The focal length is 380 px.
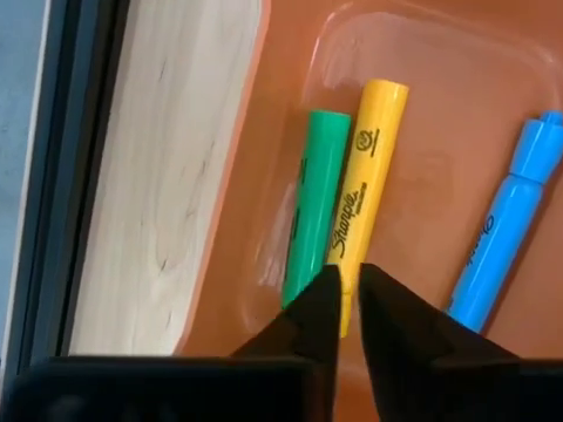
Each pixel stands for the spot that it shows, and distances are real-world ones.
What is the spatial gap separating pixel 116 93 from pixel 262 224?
9.2cm

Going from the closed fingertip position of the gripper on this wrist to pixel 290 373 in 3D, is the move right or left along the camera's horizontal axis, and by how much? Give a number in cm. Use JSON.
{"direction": "left", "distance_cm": 2.0}

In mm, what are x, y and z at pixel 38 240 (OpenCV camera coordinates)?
(-115, 14, 191)

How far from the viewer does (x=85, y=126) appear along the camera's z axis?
178mm

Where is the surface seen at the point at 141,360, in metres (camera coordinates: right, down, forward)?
(-0.013, 0.014, 0.036)

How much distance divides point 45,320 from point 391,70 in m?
0.21

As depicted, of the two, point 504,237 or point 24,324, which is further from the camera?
point 24,324

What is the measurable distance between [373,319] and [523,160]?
0.11 meters

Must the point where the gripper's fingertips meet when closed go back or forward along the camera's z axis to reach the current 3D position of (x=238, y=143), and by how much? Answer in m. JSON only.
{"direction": "forward", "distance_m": 0.023}

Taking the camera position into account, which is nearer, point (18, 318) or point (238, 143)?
point (238, 143)

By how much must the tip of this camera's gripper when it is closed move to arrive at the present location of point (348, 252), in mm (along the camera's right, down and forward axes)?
(10, -2, 60)

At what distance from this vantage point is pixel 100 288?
213mm

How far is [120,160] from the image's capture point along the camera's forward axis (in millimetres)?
194

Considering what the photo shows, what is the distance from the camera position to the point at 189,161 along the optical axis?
18.8cm

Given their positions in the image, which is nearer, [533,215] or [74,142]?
[533,215]

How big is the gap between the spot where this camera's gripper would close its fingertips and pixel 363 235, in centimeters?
6.1

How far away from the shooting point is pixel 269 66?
133 mm

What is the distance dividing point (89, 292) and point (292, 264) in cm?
11.7

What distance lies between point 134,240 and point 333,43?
13.7 cm

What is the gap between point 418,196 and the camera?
0.17m

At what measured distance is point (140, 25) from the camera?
0.580 ft

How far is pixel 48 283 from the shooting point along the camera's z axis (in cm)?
19.8

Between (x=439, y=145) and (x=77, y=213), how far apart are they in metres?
0.17

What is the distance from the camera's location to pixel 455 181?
166mm

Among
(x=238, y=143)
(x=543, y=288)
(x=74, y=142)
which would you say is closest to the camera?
(x=238, y=143)

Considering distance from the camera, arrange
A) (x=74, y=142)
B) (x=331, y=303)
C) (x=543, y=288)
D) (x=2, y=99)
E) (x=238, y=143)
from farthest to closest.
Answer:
(x=2, y=99)
(x=74, y=142)
(x=543, y=288)
(x=238, y=143)
(x=331, y=303)

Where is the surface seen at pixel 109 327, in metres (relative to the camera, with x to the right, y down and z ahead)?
(-0.094, 0.065, 0.217)
